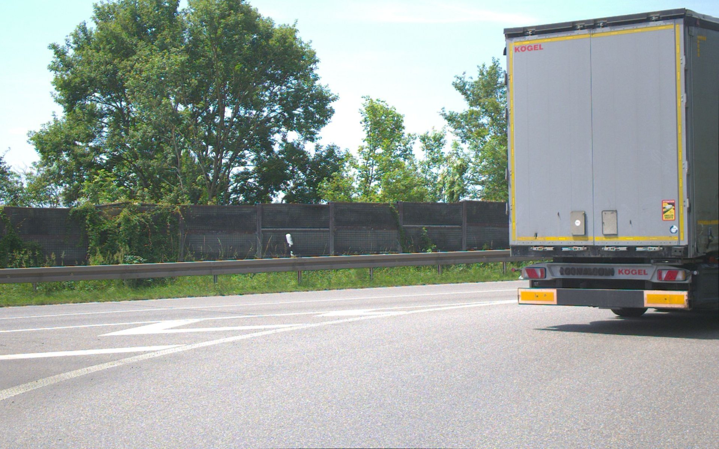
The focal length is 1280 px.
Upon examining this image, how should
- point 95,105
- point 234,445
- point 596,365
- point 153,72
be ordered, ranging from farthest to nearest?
1. point 95,105
2. point 153,72
3. point 596,365
4. point 234,445

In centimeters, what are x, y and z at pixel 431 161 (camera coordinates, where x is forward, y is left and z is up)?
(3695, -216, 166)

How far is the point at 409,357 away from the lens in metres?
13.8

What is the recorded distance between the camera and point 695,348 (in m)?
14.7

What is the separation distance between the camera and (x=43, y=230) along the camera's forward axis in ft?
91.8

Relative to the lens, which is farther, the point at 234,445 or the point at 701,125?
the point at 701,125

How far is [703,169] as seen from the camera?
15.2 m

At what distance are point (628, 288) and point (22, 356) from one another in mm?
7785

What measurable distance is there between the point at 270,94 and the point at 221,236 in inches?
527

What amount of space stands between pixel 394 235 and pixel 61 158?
558 inches

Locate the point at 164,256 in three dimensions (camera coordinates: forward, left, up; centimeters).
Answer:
(2902, 437, -83)

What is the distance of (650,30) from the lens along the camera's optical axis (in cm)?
1531

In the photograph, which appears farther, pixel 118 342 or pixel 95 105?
pixel 95 105

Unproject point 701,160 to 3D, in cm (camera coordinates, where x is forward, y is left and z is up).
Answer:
(1520, -409, 70)

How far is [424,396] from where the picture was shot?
10870mm

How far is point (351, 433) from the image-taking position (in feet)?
29.1

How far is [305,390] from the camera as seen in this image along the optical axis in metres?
11.1

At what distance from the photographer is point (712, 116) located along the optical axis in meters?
15.4

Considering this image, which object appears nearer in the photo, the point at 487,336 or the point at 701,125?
the point at 701,125

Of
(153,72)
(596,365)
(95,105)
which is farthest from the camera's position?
(95,105)

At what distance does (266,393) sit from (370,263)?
1960 cm

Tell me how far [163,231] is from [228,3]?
13.2 meters

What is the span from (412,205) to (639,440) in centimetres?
2422
